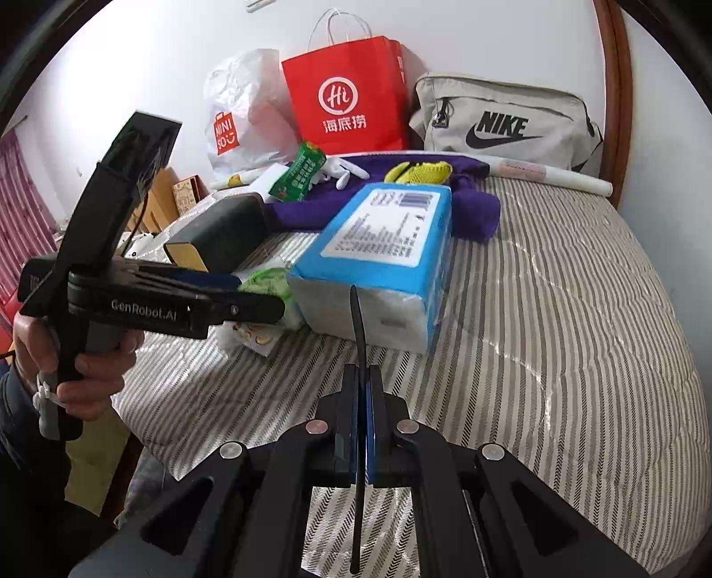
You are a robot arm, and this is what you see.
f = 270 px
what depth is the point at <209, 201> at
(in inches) I'd say 22.0 inches.
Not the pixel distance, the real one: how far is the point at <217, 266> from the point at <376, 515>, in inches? Roughly 10.8 inches.
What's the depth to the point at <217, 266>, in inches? Close to 10.7 inches.
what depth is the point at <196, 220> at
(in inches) Roughly 11.2 inches from the viewpoint.
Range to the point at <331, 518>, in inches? It's roughly 4.4 inches from the lens.
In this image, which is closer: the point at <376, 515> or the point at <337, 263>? It looks like the point at <376, 515> is nearer.
